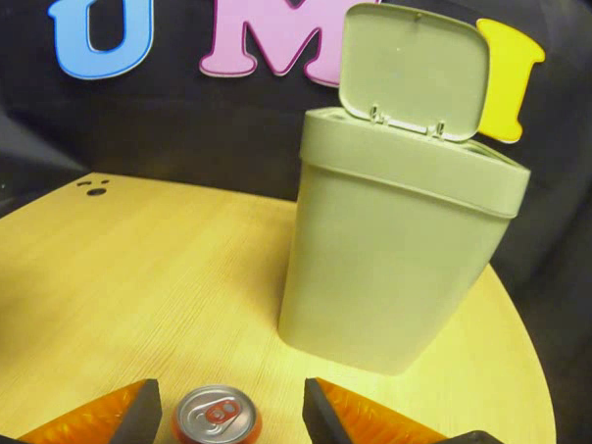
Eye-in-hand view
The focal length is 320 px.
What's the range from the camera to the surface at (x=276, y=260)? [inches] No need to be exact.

19 in, roughly.

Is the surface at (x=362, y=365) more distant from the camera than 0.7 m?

no

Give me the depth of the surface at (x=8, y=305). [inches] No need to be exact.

The surface at (x=8, y=305) sits about 11 in away.

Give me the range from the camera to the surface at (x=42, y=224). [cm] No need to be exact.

Maybe 49 cm.

